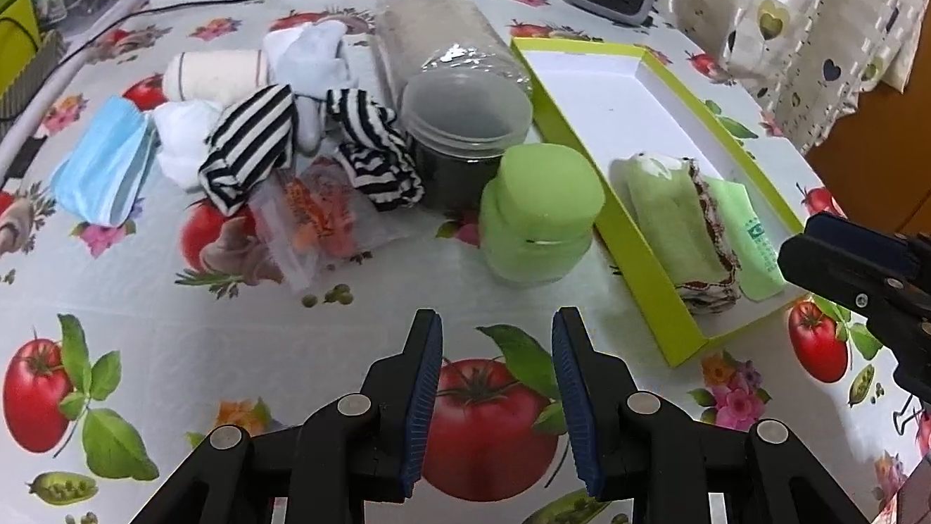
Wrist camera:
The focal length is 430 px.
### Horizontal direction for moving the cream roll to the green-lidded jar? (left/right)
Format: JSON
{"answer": "right"}

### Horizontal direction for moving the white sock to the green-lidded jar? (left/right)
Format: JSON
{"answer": "right"}

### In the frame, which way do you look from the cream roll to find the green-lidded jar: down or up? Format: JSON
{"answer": "down"}

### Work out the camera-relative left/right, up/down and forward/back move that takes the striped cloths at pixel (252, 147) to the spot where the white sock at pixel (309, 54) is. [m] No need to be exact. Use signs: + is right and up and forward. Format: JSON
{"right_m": 0.01, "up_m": 0.06, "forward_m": 0.04}

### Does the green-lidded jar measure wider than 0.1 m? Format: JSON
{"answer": false}

